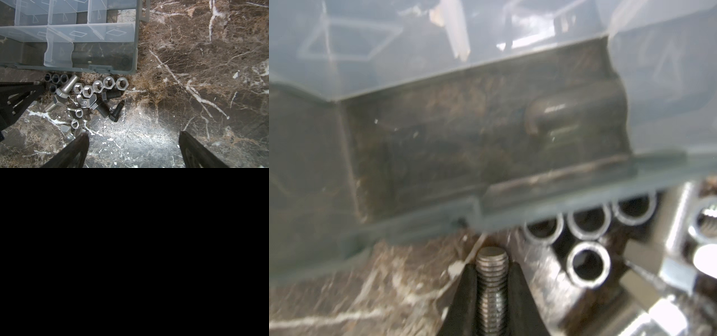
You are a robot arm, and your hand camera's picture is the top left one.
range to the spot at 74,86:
19.9 cm
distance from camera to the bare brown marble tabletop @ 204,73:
16.6 cm
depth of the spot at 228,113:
15.7 cm
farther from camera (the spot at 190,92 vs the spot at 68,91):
The spot at 68,91
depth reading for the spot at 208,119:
16.2 cm
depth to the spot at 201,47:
16.8 cm
